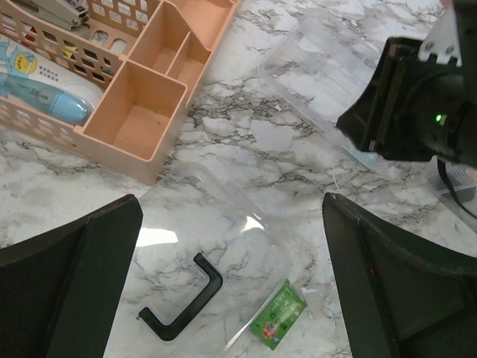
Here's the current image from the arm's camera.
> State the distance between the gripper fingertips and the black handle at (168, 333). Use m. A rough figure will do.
Something like 0.22 metres.
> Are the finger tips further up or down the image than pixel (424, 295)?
In the image, the finger tips appear further up.
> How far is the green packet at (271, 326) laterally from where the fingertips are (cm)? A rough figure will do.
Looks like 3 centimetres to the right.
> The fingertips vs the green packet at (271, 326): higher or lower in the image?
In the image, the fingertips appear higher than the green packet at (271, 326).
